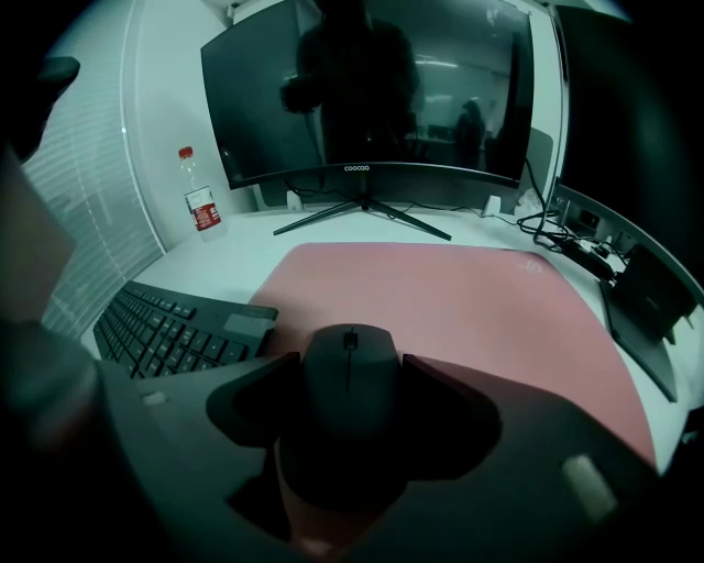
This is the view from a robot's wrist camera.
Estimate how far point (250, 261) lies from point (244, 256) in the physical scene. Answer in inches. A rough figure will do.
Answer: ~1 inch
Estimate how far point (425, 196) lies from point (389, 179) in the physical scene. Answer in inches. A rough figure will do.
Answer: ~4 inches
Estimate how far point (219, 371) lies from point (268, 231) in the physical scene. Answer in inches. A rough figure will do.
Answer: ~14 inches
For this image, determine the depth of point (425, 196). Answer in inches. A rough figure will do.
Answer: ~14 inches
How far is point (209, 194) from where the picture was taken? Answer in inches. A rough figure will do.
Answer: ~11 inches
